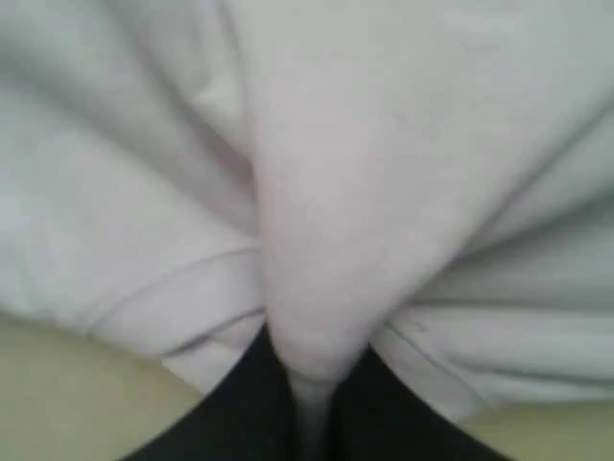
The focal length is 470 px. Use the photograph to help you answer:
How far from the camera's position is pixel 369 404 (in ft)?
0.237

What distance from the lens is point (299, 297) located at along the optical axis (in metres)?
0.094

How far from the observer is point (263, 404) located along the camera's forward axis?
0.072 meters

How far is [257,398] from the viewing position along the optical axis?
74mm

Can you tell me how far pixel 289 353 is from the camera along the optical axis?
8.7cm

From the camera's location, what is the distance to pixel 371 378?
0.080m

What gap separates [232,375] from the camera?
82 mm

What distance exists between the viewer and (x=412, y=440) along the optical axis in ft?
0.206

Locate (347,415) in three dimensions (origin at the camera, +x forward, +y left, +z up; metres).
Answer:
(0.070, -0.006, -0.030)

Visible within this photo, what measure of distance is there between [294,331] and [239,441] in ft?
0.114

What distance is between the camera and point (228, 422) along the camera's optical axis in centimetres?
6.7

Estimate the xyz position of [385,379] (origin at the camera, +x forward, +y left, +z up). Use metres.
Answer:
(0.082, -0.014, -0.029)

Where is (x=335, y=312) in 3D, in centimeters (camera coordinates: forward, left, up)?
(9.3, -0.6, -2.0)
